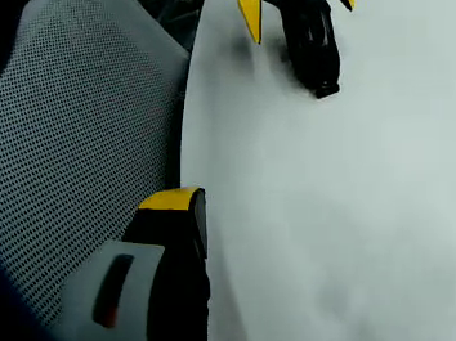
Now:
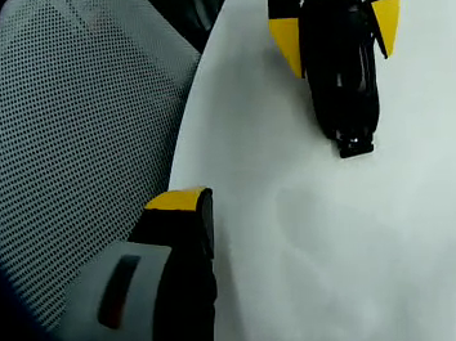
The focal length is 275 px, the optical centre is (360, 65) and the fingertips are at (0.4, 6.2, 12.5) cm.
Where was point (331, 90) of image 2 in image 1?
[303, 48]
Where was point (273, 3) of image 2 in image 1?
out of view
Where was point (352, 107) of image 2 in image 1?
[319, 58]
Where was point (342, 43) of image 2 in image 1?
[306, 18]
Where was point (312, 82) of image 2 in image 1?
[288, 44]
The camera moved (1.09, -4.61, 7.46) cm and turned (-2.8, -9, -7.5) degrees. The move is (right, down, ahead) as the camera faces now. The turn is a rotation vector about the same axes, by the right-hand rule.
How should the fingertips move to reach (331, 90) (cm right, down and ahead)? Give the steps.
Match in image 1: (303, 48)
Lens distortion: small
With the camera's turn undone = (303, 48) rotated by (2.8, 9, 7.5) degrees = (350, 31)
Shift in y = 31 − 90 = -59 px
Pixels from centre = 31 − 65 = -34 px
Depth = (focal length × move down − pixels from centre × move ahead) ÷ shift = (275 × (-4.61) − (-34) × 7.46) ÷ (-59) = (-1267.75 − (-253.64)) ÷ (-59) = -1014.11 ÷ (-59) = 17.2 cm
Right of the camera = (x − centre x) × depth ÷ focal length = (331 − 360) × 17.2 ÷ 275 = -1.8 cm
Down from the camera = (y − centre y) × depth ÷ focal length = (90 − 65) × 17.2 ÷ 275 = 1.6 cm
From the fingertips = (right, down, depth) − fingertips = (-1.8, 1.6, 17.2) − (0.4, 6.2, 12.5) = (-2.2, -4.6, 4.7) cm
Between the fingers? no
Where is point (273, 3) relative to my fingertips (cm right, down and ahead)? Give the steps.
Match in image 1: out of view, so can't triangulate
Depth by eye ≈ 16.9 cm
Right of the camera ≈ -5.6 cm
Down from the camera ≈ -4.1 cm
From the fingertips = (right, down, depth) − fingertips = (-5.6, -4.1, 16.9) − (0.4, 6.2, 12.5) = (-6.0, -10.3, 4.4) cm
Between the fingers? no
